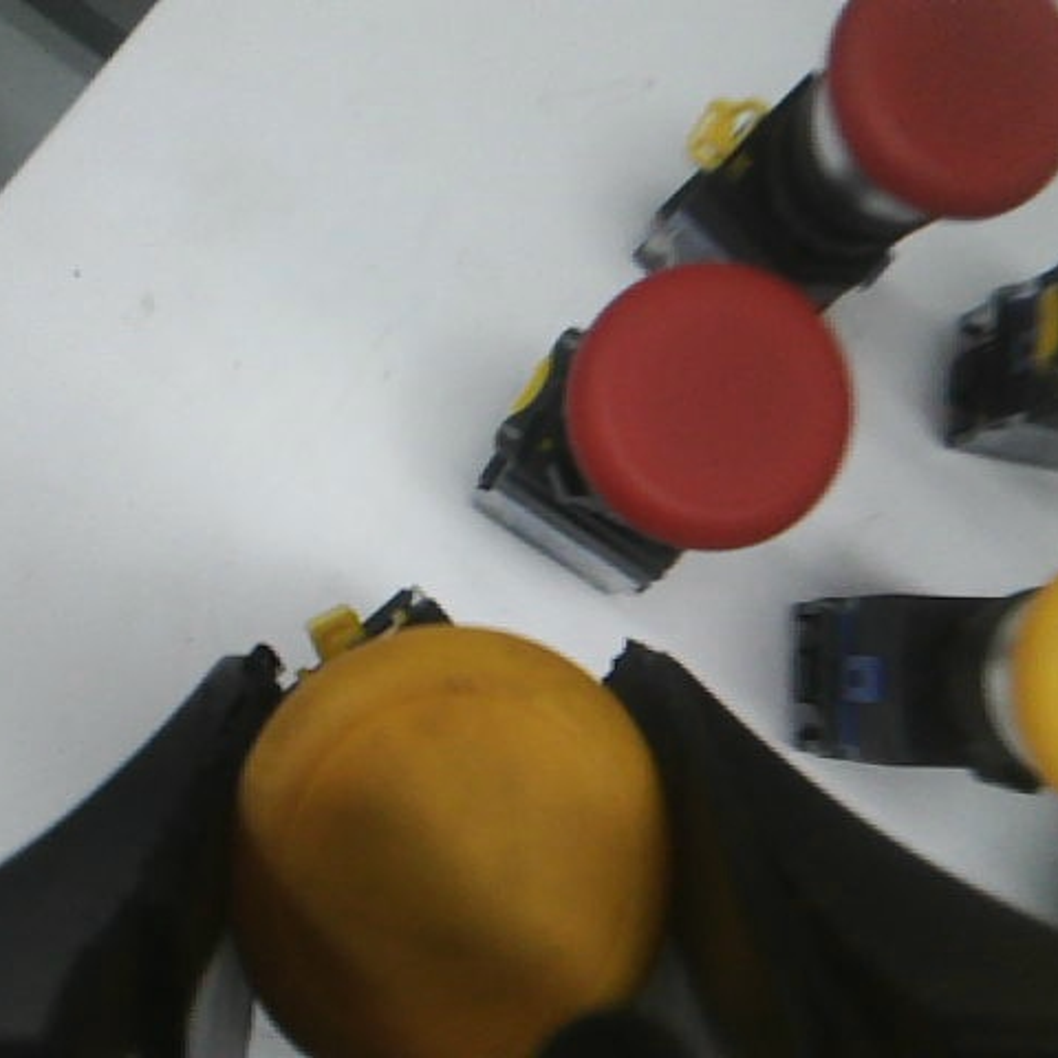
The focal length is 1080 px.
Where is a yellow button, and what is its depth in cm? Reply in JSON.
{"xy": [448, 847], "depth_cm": 9.1}
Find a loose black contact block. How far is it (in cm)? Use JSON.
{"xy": [1043, 364], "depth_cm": 19.2}
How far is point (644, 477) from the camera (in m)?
0.139
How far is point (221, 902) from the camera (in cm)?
9.6
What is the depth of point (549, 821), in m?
0.093
